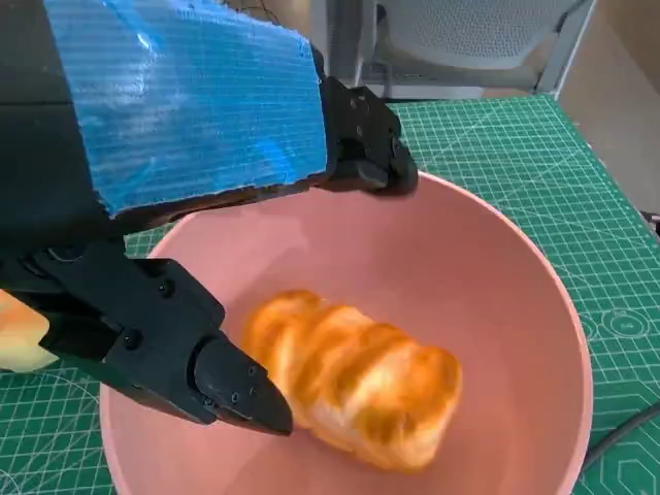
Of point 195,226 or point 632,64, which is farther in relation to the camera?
point 632,64

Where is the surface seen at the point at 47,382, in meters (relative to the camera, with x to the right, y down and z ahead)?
(-0.181, 0.085, 0.258)

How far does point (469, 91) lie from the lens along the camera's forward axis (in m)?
1.011

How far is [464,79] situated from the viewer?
0.993 meters

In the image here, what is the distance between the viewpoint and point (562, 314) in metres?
0.177

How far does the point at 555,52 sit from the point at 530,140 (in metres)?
0.684

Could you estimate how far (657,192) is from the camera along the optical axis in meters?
1.288

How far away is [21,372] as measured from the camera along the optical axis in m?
0.251

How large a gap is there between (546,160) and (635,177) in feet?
4.165

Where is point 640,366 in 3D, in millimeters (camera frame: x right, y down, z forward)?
(199, 74, 255)

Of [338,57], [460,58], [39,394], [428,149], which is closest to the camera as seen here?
[39,394]

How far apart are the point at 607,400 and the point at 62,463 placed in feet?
1.060

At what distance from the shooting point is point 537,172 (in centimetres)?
36.5

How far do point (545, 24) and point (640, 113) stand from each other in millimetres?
1011

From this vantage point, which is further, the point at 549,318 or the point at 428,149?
the point at 428,149

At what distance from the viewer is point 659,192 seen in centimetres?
128.8

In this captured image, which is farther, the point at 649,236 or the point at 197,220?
the point at 649,236

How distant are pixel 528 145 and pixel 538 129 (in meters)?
0.031

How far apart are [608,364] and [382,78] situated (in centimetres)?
95.5

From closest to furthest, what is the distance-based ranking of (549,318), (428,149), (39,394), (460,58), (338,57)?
(549,318)
(39,394)
(428,149)
(460,58)
(338,57)

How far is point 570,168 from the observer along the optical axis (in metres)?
0.367

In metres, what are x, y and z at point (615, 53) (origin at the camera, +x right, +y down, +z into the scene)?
(1.280, -0.880, 1.789)

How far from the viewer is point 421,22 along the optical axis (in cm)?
88.0
